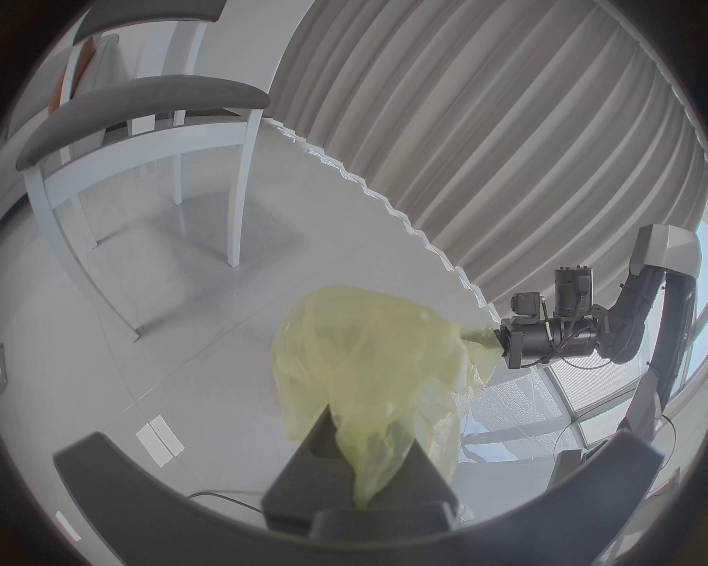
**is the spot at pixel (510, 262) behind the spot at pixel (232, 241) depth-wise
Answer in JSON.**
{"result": true}

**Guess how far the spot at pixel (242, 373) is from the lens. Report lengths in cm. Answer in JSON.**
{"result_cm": 37.8}

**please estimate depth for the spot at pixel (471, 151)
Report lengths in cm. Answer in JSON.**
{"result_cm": 84.3}

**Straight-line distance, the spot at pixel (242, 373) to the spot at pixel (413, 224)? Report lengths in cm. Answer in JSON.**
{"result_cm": 125.2}

